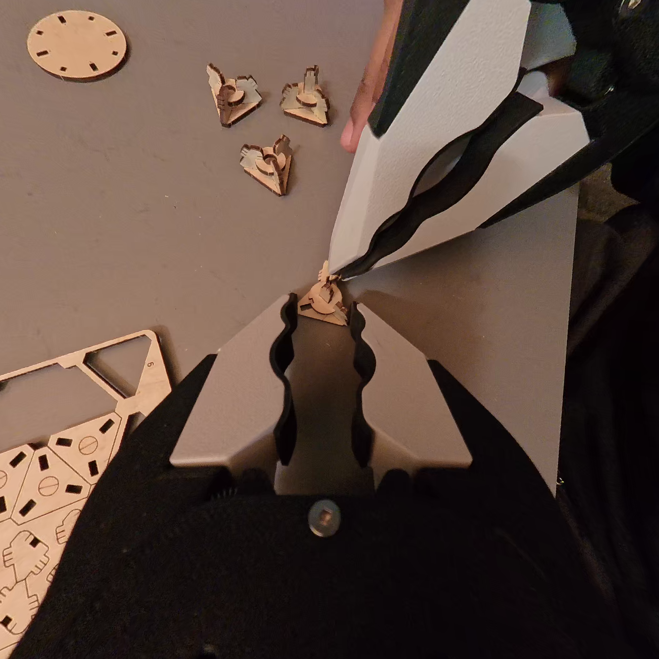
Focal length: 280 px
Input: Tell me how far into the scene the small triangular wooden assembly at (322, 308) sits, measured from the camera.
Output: 14.3 cm
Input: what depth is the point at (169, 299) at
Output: 14.5 cm
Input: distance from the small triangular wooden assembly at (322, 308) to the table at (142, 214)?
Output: 11.3 cm
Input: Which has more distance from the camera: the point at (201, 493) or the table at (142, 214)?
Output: The table at (142, 214)
